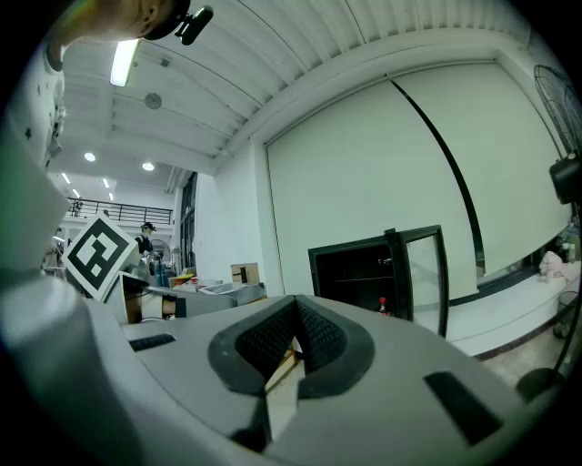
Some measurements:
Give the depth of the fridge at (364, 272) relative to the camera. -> Close to 55 cm.
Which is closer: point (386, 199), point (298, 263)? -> Point (386, 199) is closer.
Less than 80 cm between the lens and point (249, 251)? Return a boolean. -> False
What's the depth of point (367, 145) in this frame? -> Depth: 101 cm.
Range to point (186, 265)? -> That's 412 cm.
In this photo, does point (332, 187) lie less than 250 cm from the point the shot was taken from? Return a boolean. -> True
